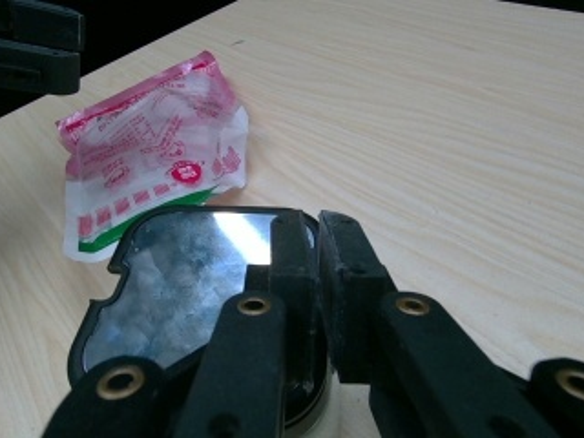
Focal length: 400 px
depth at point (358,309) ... 7.8 centimetres.
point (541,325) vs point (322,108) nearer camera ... Point (541,325).
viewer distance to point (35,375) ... 20.9 centimetres.
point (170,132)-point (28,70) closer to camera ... Point (28,70).
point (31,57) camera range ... 19.4 centimetres.
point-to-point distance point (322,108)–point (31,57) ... 21.8 centimetres.
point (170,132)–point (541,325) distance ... 25.7 centimetres.
